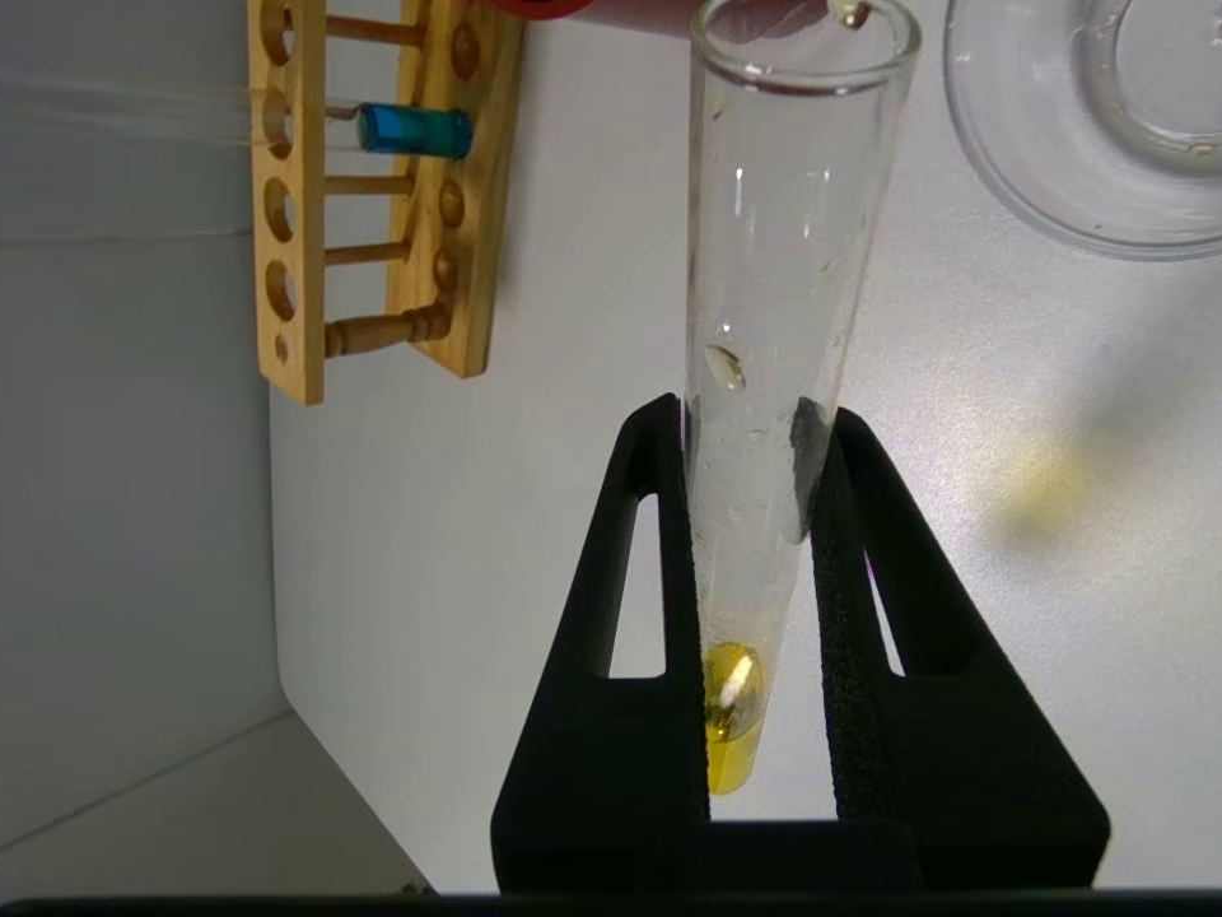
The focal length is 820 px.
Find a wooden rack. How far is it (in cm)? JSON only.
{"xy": [427, 275], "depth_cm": 36.9}
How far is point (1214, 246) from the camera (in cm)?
18.5
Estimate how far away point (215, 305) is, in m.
0.507
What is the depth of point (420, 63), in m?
0.333
